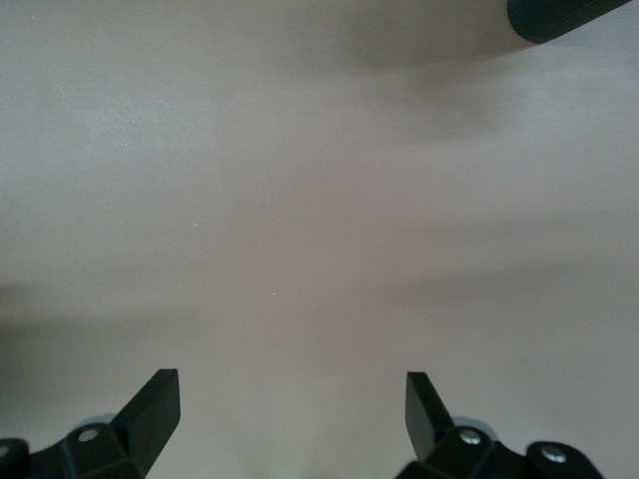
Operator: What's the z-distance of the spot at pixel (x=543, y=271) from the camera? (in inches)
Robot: 22.8
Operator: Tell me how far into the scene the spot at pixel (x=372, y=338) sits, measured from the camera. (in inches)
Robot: 23.6
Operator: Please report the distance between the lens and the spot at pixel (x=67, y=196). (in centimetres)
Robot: 54.6
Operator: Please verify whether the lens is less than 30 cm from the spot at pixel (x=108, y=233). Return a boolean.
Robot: false
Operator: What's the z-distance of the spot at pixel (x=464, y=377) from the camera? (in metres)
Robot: 0.615
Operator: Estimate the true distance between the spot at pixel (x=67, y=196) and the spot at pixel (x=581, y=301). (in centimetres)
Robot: 78.0
